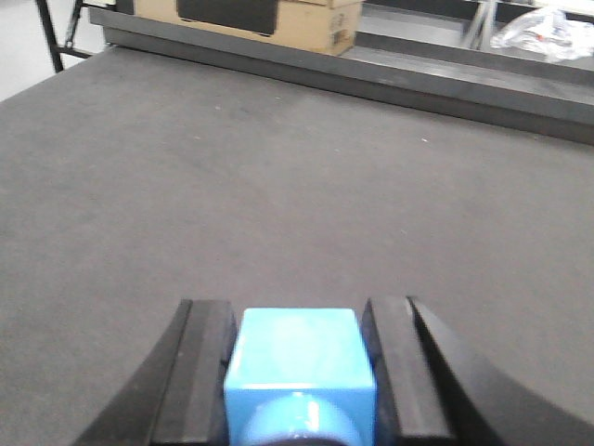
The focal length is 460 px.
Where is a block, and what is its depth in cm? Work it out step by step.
Pixel: (298, 357)
Opposite edges: (225, 376), (374, 376)
Span in pixels = 374 - 225 = 149 px
Actual span ~ 2.9 cm
Depth = focal length * actual span / span in pixels = 460 * 2.9 / 149 = 9.0 cm
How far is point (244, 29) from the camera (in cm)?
102.0
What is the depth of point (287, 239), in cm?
63.7
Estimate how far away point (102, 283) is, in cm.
55.5
